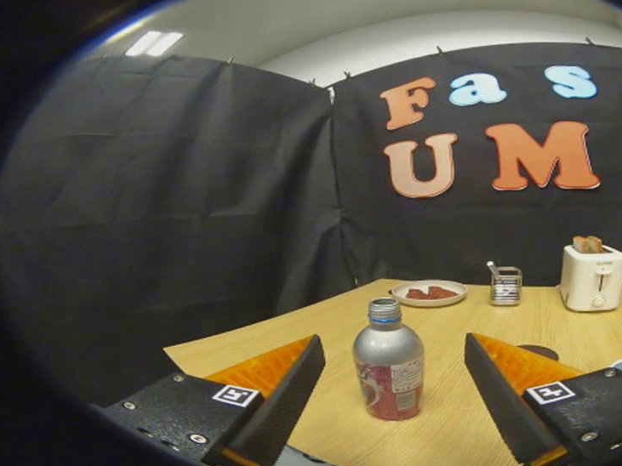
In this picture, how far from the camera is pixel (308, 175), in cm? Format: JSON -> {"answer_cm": 154.6}
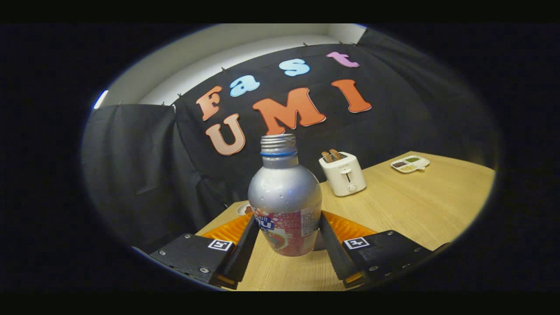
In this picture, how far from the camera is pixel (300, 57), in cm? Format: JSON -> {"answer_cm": 73.7}
